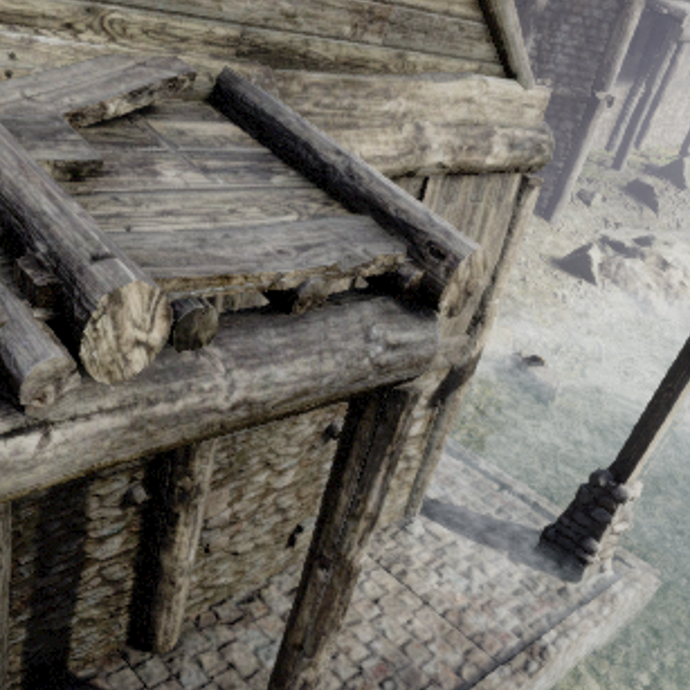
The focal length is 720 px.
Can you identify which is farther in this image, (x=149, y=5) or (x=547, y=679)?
(x=547, y=679)

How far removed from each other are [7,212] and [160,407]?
3.32ft

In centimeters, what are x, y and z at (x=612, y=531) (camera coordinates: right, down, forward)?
(368, 274, 1087)

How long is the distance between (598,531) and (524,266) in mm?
12054

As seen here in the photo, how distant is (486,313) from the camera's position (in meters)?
9.86

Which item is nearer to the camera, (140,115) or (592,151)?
(140,115)

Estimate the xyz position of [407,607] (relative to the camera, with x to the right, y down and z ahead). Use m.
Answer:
(0.79, 3.50, 9.39)

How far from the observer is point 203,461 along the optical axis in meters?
6.44

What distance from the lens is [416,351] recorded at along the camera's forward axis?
4.40 meters

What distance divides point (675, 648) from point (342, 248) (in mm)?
10345

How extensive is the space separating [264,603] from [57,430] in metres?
6.73

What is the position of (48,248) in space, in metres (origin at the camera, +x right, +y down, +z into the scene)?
(-1.16, -0.37, 2.72)

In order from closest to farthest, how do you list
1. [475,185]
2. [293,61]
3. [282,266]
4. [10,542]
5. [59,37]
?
[282,266] → [59,37] → [10,542] → [293,61] → [475,185]

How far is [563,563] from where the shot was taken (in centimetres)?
1114

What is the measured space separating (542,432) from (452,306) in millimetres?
11783

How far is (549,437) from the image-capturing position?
615 inches

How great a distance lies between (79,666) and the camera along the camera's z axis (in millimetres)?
6941

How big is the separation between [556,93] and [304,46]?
62.0 ft

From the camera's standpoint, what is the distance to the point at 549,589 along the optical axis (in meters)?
10.6

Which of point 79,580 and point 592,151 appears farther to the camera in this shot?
point 592,151

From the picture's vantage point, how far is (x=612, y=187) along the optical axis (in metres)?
28.3

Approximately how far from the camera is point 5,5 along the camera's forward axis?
4053 mm

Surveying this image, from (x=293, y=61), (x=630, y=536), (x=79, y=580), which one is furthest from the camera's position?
(x=630, y=536)
